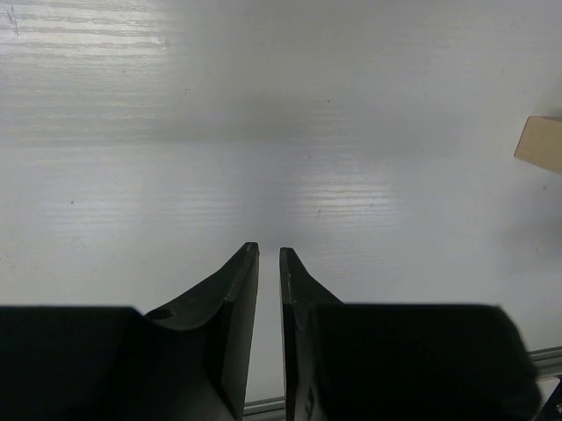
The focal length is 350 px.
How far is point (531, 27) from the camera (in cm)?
20.6
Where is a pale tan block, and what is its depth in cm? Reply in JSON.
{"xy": [540, 144], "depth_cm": 22.7}
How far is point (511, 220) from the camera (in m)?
0.274
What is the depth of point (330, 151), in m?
0.213
